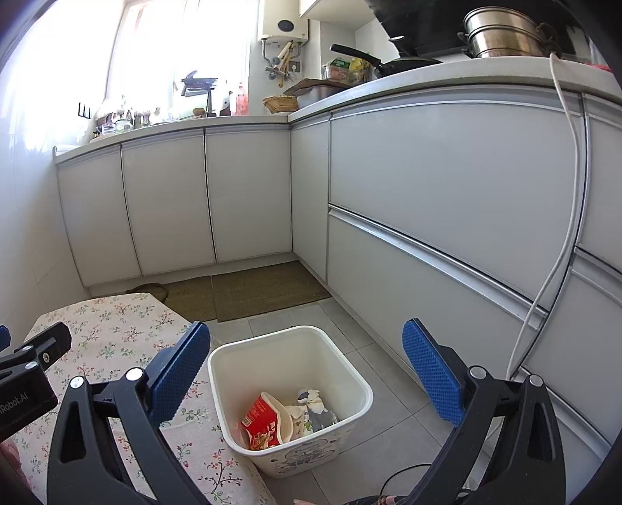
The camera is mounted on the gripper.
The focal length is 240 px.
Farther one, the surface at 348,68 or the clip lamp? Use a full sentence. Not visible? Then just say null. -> null
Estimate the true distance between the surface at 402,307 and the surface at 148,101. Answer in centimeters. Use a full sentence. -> Between the surface at 402,307 and the surface at 148,101, the distance is 183.6 centimeters.
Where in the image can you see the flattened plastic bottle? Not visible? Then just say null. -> null
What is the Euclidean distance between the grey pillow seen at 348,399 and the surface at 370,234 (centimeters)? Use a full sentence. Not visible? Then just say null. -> null
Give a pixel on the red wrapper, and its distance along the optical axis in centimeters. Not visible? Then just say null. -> 262,421, 39.5 centimeters
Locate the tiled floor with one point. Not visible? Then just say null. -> 388,427
